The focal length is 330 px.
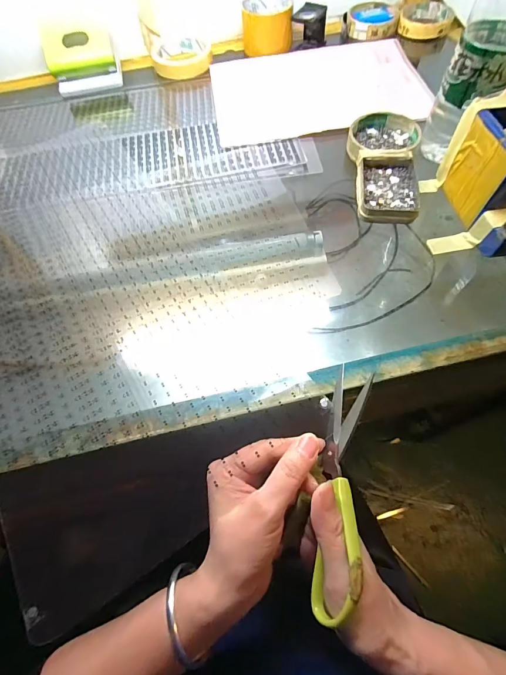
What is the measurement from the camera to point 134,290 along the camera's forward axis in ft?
1.090

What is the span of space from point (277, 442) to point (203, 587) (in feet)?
0.341

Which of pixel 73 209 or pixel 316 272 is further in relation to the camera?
pixel 73 209

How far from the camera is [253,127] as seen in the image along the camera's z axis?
1.485 ft

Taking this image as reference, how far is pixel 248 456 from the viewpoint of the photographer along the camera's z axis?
0.244 m

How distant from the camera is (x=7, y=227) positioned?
1.250ft

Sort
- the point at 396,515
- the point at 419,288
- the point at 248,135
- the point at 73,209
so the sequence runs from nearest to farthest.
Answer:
the point at 73,209
the point at 248,135
the point at 419,288
the point at 396,515

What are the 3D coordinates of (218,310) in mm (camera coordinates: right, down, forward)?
(-33, -25, 315)

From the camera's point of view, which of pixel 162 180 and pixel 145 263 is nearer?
pixel 145 263

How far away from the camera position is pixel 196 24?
1.796ft

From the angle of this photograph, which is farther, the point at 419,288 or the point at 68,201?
the point at 419,288

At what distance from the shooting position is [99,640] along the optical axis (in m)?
0.237

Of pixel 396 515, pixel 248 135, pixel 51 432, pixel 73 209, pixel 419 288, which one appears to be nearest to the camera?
pixel 51 432

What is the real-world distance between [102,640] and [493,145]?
1.670 feet

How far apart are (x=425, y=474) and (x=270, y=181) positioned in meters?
0.945

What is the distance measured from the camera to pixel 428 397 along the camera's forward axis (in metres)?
0.991

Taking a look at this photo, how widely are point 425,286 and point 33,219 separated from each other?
1.791 ft

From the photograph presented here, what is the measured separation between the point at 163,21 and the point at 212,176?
345 mm

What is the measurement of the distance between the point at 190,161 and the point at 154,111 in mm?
137

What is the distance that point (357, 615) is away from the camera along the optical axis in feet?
0.649

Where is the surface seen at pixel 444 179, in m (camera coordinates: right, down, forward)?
(0.212, -0.175, 0.366)

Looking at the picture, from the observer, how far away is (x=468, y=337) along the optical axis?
0.295 meters

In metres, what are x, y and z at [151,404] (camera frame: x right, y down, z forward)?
(-0.085, 0.056, 0.275)
